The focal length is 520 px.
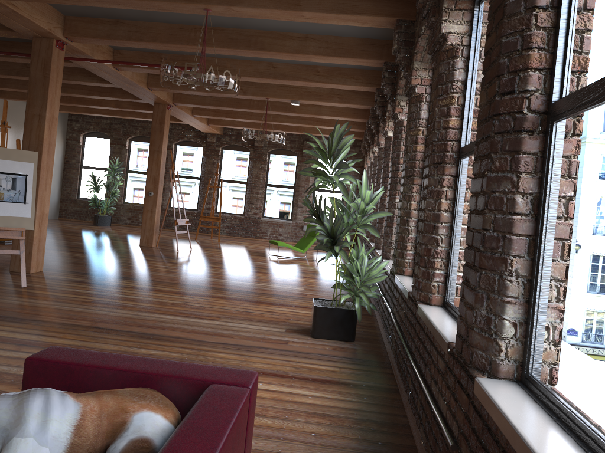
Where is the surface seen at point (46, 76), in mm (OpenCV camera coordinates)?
(-3324, -1634, 6808)

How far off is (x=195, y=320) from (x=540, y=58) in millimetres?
4163

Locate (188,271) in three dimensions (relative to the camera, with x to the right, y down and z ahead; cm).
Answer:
(-181, 110, 833)

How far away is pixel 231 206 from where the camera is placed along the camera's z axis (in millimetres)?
16132

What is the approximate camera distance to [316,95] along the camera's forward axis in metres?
9.48

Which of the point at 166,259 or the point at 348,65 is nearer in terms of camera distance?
the point at 348,65

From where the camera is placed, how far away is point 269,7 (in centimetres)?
511

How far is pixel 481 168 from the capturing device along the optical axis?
7.22ft

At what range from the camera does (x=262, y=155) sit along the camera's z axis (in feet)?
52.1

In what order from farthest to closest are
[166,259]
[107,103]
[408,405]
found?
[107,103]
[166,259]
[408,405]

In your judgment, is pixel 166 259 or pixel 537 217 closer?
pixel 537 217

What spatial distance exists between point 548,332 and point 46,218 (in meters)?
6.80

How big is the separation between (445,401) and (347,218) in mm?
3035

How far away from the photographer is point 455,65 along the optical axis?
3.42 meters

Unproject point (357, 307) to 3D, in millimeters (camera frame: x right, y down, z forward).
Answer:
(513, 974, 4861)

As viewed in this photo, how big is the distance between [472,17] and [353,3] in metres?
1.90

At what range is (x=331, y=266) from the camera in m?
11.0

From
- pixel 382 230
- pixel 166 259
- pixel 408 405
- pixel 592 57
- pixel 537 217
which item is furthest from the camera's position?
pixel 166 259

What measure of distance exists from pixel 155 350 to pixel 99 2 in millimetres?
3588

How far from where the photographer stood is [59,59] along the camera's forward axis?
6.99 m

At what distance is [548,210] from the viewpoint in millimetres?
1880

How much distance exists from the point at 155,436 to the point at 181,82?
14.9 feet

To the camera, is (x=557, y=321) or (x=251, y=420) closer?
(x=557, y=321)
